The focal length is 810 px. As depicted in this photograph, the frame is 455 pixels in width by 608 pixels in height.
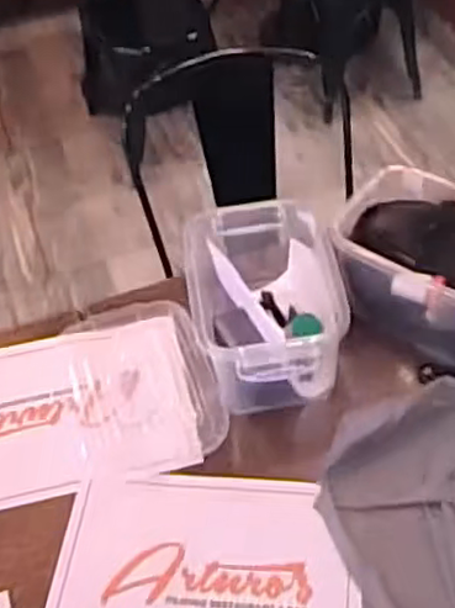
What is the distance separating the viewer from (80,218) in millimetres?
2128

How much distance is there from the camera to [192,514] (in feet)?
3.177

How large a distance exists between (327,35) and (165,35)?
19.77 inches

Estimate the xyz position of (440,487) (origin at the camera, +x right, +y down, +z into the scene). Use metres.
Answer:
(0.251, 0.216, 0.953)

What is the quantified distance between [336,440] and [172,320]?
0.967 ft

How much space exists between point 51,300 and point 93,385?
974 millimetres

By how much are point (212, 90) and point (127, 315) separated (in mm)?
515

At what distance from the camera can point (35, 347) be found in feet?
3.703

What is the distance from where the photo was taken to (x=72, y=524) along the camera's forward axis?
3.185 ft

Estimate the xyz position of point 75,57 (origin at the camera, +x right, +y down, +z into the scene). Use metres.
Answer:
(-0.463, -0.755, 2.496)

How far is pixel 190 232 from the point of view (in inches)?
42.20

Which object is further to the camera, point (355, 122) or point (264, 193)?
point (355, 122)

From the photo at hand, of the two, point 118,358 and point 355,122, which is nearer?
point 118,358

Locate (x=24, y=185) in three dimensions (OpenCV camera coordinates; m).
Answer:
(-0.549, -0.322, 2.233)

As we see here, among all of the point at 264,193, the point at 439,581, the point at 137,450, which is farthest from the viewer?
the point at 264,193

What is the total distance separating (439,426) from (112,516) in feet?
1.324

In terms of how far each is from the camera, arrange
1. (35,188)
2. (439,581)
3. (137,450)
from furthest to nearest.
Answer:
1. (35,188)
2. (137,450)
3. (439,581)

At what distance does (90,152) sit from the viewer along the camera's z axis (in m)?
2.305

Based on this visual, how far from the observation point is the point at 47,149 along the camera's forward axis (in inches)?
89.93

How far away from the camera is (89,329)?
1139 mm

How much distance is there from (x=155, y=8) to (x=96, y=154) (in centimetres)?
51.4

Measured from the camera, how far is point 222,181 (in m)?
1.511

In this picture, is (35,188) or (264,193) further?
(35,188)
